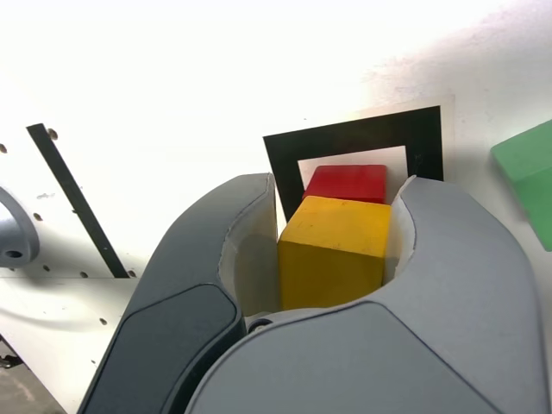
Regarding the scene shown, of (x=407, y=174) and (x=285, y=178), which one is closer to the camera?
(x=407, y=174)

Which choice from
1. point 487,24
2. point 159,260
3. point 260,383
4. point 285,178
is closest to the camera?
point 260,383

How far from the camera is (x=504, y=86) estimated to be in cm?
15.5

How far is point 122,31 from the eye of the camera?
19.7 cm

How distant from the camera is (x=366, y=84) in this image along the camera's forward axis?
172mm

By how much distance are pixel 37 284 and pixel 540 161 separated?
452mm

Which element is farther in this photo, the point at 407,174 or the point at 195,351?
the point at 407,174

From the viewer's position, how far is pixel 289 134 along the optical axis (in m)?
0.20

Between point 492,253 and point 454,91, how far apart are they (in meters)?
0.12

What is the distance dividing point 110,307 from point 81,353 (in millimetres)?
132

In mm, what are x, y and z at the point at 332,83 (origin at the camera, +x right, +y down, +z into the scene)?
(31, -65, 177)

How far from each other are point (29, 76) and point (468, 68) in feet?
0.90

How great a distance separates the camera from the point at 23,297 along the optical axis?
1.304 ft

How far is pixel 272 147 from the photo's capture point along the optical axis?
20.5 centimetres

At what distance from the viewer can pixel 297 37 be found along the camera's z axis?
0.17 m

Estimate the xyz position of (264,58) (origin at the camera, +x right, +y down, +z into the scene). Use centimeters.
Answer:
(-0.5, -8.1, 18.1)

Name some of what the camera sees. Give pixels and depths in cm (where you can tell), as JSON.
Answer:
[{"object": "red cube", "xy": [347, 181], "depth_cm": 17.8}, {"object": "block", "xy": [334, 248]}]

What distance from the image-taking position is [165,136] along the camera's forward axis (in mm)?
225
